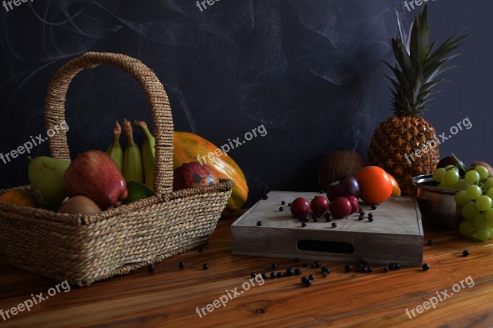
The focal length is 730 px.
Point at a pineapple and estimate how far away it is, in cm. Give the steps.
Pixel: (411, 105)
Edges: (402, 194), (426, 5)
Apparent size = sqrt((426 - 402)^2 + (194 - 5)^2) = 191 px
Real size ≈ 35.5 cm
Depth = focal length * real size / apparent size = 730 * 35.5 / 191 = 135.7 cm
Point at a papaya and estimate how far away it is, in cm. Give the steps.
Pixel: (215, 161)
Edges: (174, 131), (247, 196)
Apparent size = sqrt((247 - 174)^2 + (196 - 131)^2) = 98 px
Real size ≈ 17.0 cm
Depth = focal length * real size / apparent size = 730 * 17.0 / 98 = 126.6 cm
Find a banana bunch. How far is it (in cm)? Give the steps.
Pixel: (147, 153)
Edges: (143, 121), (152, 190)
Apparent size = sqrt((152 - 143)^2 + (190 - 121)^2) = 70 px
Real size ≈ 11.7 cm
Depth = focal length * real size / apparent size = 730 * 11.7 / 70 = 122.0 cm
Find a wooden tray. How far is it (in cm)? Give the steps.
Pixel: (327, 239)
Edges: (231, 230), (421, 235)
Apparent size = sqrt((421 - 231)^2 + (235 - 230)^2) = 190 px
Real size ≈ 28.1 cm
Depth = focal length * real size / apparent size = 730 * 28.1 / 190 = 108.0 cm
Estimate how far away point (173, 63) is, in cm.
129.3
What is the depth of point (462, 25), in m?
1.586
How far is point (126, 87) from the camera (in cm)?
126.4
